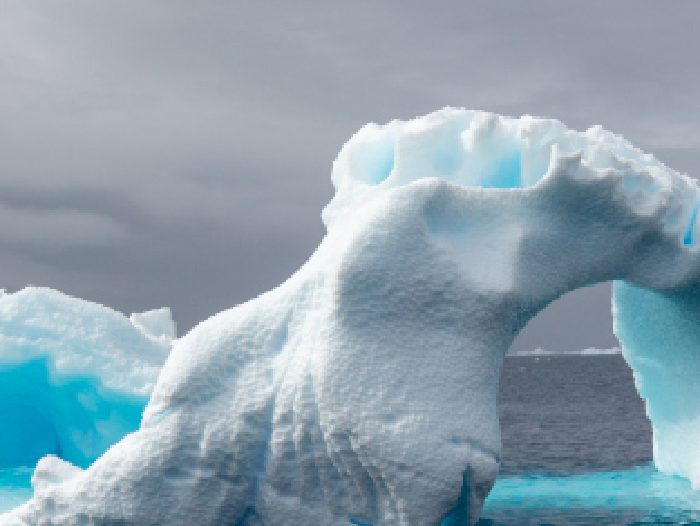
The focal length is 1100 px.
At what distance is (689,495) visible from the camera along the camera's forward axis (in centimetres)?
2020

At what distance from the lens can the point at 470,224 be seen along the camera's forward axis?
17.1m

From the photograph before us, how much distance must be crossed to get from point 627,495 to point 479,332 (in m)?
6.11

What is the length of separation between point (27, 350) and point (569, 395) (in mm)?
49894

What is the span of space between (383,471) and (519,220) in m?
4.39

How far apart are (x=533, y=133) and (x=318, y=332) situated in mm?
4527

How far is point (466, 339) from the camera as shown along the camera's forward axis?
54.7 ft

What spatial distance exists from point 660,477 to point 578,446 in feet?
32.5

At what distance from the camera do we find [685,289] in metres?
18.3

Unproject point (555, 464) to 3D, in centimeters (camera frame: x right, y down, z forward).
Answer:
(524, 512, 2757)

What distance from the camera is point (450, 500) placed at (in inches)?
631

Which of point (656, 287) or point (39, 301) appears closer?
point (656, 287)

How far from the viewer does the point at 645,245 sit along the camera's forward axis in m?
17.5

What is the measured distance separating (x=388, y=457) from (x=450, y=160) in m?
5.28

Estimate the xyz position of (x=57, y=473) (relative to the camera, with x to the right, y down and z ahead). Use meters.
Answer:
(-4.75, 3.42, 17.73)

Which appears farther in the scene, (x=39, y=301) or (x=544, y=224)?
(x=39, y=301)

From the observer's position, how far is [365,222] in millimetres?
16383

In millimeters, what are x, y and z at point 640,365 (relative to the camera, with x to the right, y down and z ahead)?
(6017, 2137, 22594)

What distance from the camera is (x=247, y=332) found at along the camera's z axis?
56.5ft

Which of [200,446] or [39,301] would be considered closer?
[200,446]

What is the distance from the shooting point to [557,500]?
20376 mm
